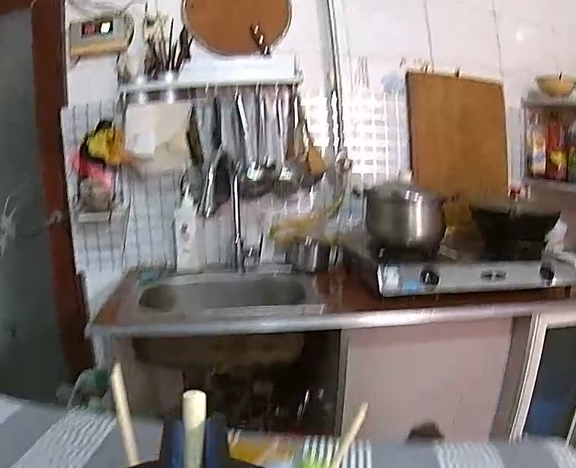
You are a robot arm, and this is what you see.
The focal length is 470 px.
1. What is the Euclidean distance between the surface at (104, 84) and the surface at (240, 283)? (in meters)
about 0.8 metres
2. i need the depth for the surface at (146, 320)
(in meters)
about 1.0 metres
3. Camera-to-surface at (457, 422) range? (in meters)
about 1.3 metres
4. Estimate depth: the surface at (240, 283). (in meters)
about 1.4 metres
5. Give me the depth of the surface at (78, 330). (in meters)
about 1.6 metres
6. Give me the range from the camera to the surface at (73, 64). (in meters)
about 1.4 metres
